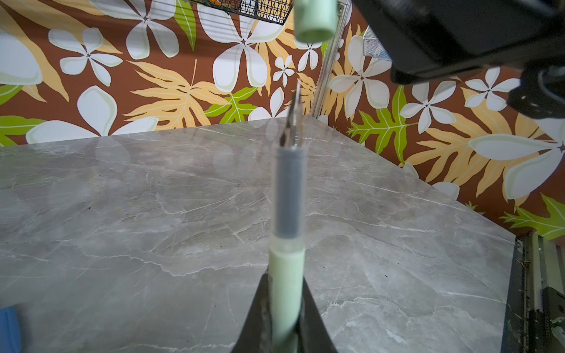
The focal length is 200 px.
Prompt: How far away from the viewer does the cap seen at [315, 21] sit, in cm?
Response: ~5.7 cm.

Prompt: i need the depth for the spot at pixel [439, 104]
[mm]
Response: ~566 mm.

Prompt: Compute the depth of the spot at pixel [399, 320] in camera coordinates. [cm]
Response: ~26.5 cm.

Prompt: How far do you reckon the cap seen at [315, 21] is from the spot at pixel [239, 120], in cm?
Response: ~64.8 cm.

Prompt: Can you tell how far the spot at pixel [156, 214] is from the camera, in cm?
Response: ~31.9 cm.

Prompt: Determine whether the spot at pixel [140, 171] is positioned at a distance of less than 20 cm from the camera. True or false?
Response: False.

